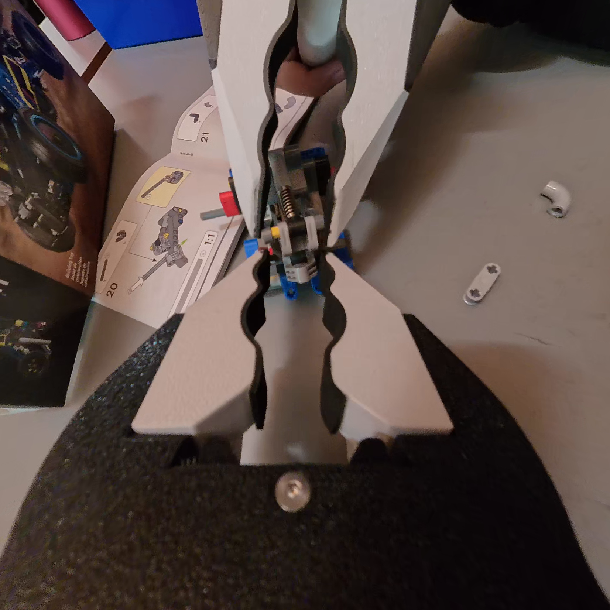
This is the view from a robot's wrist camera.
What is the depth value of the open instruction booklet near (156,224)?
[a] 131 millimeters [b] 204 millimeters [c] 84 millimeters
[b]
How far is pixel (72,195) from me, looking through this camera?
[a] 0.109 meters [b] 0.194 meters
[b]
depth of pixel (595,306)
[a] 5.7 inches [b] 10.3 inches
[a]
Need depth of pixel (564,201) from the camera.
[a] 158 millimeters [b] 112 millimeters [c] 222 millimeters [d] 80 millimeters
[a]
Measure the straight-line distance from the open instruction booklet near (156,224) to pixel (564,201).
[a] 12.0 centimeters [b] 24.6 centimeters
[b]
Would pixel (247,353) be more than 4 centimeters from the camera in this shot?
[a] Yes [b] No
[a]
